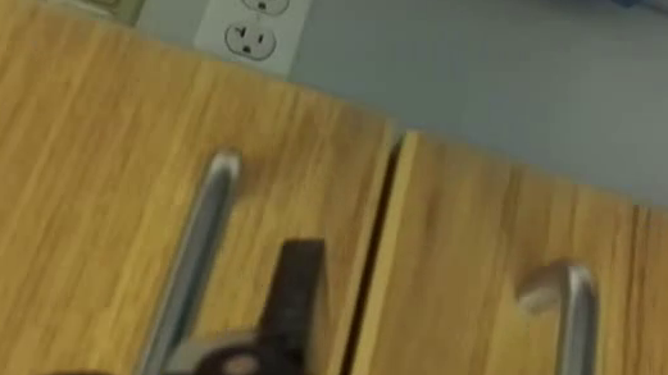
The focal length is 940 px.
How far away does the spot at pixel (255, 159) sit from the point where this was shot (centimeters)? It's 22.0 centimeters away.
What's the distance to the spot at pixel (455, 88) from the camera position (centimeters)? It's roughly 68.4 centimeters from the lens.
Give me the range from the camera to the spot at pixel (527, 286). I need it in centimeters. It's about 21.8 centimeters away.
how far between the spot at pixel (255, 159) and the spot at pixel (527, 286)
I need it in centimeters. About 7.0 centimeters, straight-line.
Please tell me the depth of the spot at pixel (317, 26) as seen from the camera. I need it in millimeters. It's 676 millimeters away.
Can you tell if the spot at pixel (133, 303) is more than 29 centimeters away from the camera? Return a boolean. false
